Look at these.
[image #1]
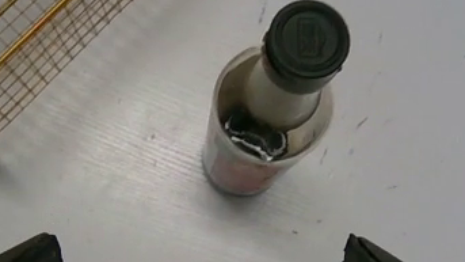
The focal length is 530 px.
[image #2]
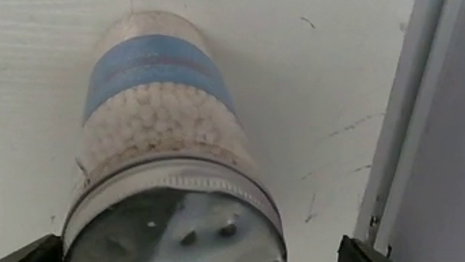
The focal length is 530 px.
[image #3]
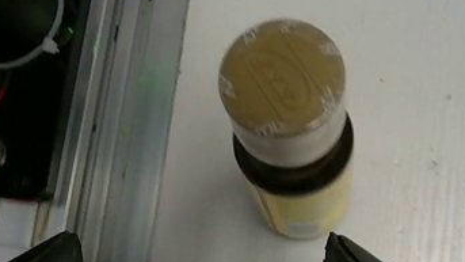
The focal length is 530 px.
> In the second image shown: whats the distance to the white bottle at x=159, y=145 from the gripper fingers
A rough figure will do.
Distance is 0.03 m.
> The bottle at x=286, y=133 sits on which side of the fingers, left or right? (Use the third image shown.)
Hmm, right.
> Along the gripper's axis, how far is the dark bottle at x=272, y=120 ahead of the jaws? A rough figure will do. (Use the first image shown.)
Approx. 0.10 m.
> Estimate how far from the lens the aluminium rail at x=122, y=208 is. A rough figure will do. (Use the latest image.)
Roughly 0.28 m from the viewpoint.
